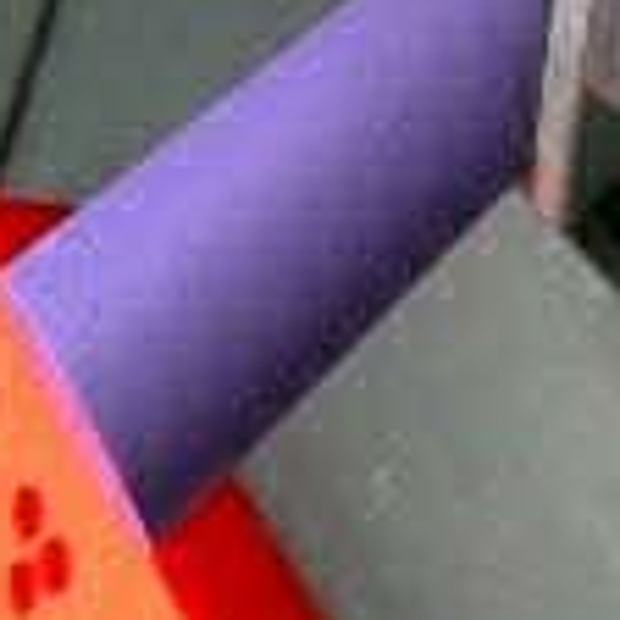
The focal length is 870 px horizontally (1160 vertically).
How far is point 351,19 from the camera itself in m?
0.14

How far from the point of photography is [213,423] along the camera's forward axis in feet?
0.40

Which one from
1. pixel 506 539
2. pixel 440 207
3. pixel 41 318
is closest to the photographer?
pixel 41 318

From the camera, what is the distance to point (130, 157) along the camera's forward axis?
0.37 metres

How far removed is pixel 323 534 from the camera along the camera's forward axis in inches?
11.89

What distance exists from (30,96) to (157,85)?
3.41 inches

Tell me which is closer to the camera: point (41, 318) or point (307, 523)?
point (41, 318)

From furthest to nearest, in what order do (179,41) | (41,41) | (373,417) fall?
1. (41,41)
2. (179,41)
3. (373,417)

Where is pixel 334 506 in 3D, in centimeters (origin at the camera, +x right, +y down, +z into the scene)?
(0.9, 5.0, 29.9)

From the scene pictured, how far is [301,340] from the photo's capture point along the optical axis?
0.13 meters

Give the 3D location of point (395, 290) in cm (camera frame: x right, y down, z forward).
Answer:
(1.4, -0.2, 14.1)

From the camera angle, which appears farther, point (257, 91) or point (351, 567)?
point (351, 567)

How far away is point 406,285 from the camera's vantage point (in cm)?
14.3

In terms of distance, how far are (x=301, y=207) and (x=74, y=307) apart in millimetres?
32

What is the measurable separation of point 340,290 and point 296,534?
0.19m

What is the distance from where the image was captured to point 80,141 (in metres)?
0.39

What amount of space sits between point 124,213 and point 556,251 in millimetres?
155

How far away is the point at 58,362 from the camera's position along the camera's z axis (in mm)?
112

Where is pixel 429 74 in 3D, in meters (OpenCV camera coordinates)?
(0.019, -0.028, 0.137)

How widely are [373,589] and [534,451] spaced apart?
0.07 m

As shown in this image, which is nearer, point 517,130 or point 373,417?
point 517,130

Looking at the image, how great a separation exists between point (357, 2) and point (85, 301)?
0.195 ft

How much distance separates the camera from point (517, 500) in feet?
0.83
